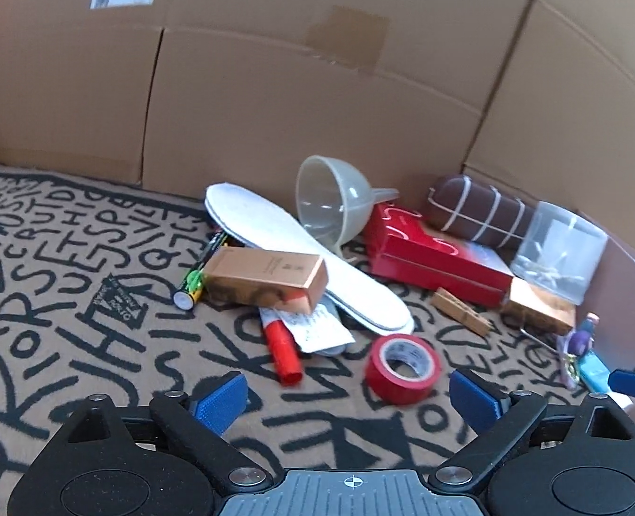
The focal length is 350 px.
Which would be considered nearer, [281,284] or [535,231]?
[281,284]

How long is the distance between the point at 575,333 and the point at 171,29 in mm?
507

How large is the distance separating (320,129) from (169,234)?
0.18 m

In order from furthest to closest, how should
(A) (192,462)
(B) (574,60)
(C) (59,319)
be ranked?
1. (B) (574,60)
2. (C) (59,319)
3. (A) (192,462)

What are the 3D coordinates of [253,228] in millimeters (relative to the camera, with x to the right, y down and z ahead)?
(-56, -26, 305)

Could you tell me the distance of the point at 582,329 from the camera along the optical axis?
283 millimetres

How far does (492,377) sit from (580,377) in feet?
0.43

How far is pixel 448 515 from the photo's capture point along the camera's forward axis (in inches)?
1.72

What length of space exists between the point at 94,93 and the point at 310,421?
0.38 metres

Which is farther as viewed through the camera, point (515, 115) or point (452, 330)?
point (515, 115)

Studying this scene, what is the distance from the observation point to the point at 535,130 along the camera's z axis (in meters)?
0.33

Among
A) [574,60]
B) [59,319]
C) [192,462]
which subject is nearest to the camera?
[192,462]

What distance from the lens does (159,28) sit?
0.27 m

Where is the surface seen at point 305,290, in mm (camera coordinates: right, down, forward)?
(-7, 19, 208)

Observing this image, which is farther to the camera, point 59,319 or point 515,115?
point 515,115

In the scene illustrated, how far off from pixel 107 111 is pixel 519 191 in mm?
479

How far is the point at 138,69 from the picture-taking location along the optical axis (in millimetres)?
290

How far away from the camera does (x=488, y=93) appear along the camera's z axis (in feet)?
1.03

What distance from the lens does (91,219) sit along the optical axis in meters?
0.28

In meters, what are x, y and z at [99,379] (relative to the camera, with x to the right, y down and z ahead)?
(-0.123, 0.063, 0.159)

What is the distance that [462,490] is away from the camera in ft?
0.16

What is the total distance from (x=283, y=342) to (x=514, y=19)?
385 mm

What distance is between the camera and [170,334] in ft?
0.67
